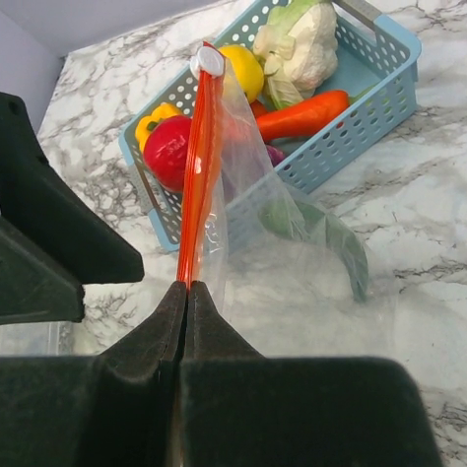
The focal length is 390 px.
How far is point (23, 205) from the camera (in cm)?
18.9
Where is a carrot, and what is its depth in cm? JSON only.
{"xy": [303, 118], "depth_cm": 38.5}
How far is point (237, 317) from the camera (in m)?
0.425
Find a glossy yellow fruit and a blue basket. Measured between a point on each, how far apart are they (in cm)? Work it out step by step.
Glossy yellow fruit: at (248, 71), depth ≈ 38.4 cm
Blue basket: at (382, 58), depth ≈ 37.8 cm
Difference in the image plane ≈ 13.2 cm
Depth difference = 38.4 - 37.8 = 0.6 cm
Total distance = √(difference in the image plane² + depth difference²) = √(13.2² + 0.6²) = 13.2 cm
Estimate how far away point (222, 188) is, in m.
0.159
